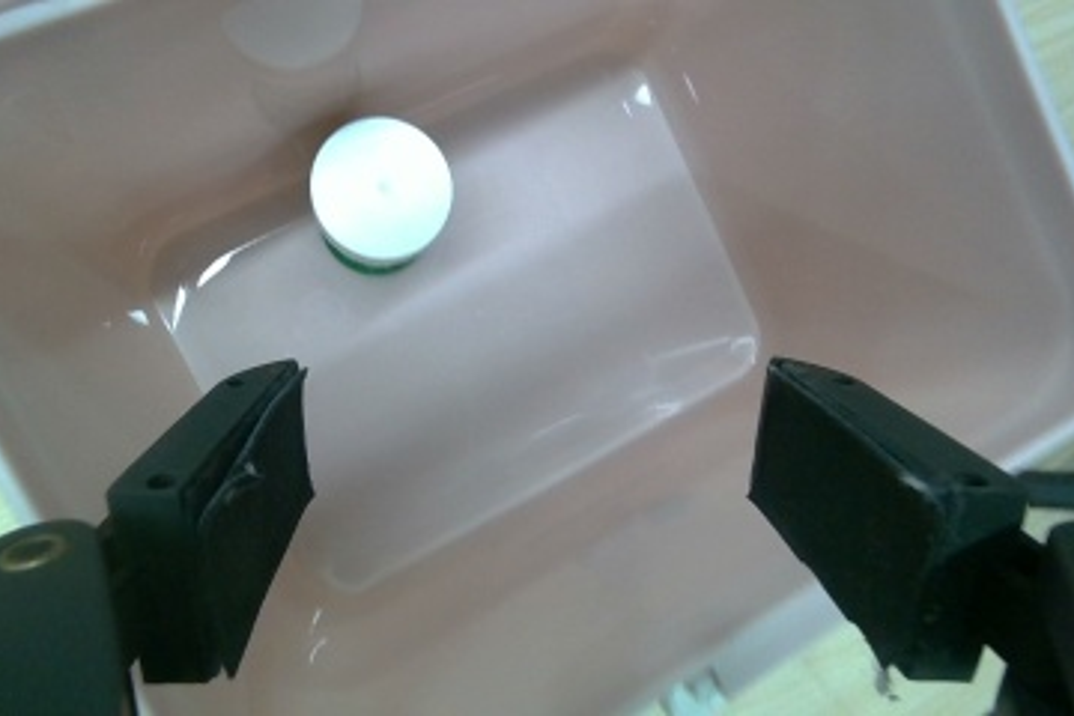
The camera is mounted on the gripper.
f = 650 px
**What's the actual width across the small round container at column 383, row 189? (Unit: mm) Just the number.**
41

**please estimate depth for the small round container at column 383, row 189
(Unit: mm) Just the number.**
184

